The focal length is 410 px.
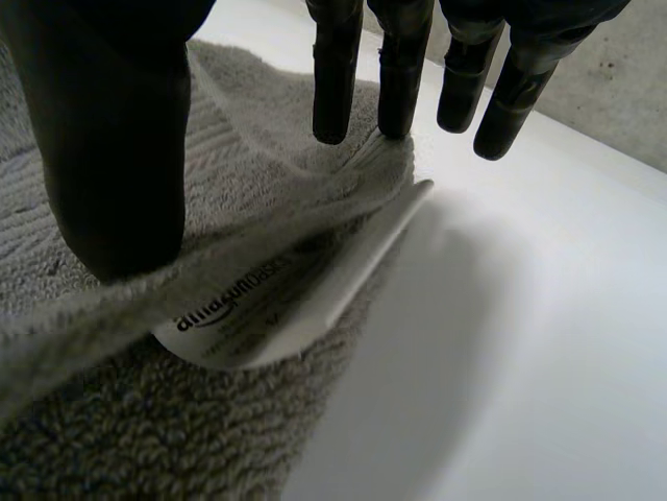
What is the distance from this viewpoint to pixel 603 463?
0.629 ft

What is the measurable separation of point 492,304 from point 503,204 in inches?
4.44

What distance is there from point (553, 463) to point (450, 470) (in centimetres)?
5.2

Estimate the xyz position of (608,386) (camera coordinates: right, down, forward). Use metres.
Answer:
(0.156, 0.078, 0.228)

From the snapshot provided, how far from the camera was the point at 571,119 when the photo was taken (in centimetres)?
51.3

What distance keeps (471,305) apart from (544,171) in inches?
7.96

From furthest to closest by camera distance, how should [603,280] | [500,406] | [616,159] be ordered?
[616,159], [603,280], [500,406]

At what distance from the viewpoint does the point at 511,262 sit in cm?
28.8

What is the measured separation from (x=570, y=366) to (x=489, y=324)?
5.0 centimetres

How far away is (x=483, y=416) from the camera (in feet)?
0.662

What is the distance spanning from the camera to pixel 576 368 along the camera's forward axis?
23.4cm

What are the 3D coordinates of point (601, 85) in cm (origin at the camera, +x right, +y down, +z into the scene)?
(32.3, -19.2, 48.2)

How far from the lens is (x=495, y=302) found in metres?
0.258

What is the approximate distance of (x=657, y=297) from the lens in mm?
285

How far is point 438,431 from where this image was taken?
18.9cm

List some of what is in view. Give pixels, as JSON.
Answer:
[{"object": "towel", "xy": [126, 439]}]

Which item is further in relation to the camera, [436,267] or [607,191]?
[607,191]

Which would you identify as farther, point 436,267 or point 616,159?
point 616,159
